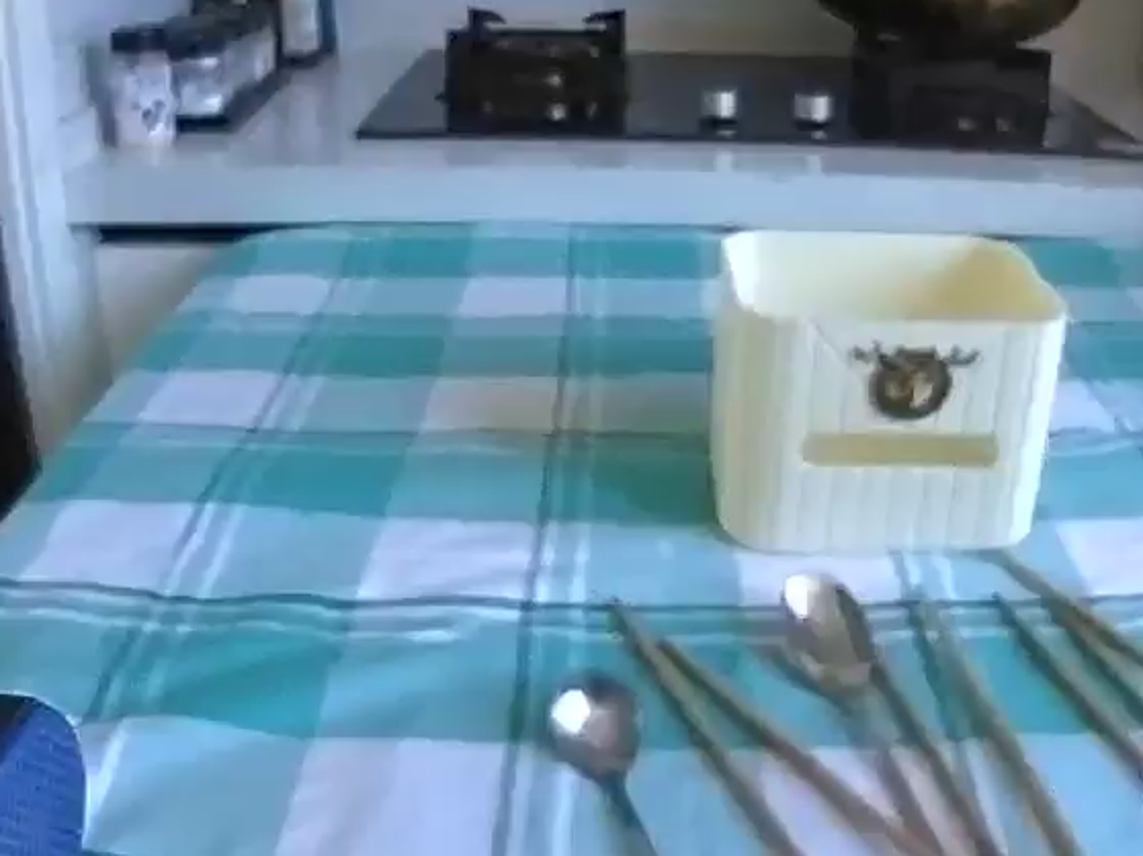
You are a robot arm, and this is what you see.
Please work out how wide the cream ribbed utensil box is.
Around 16.3 cm
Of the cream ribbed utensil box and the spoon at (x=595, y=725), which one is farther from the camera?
The cream ribbed utensil box
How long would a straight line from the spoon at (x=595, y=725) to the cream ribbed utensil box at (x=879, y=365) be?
Around 21.3 cm
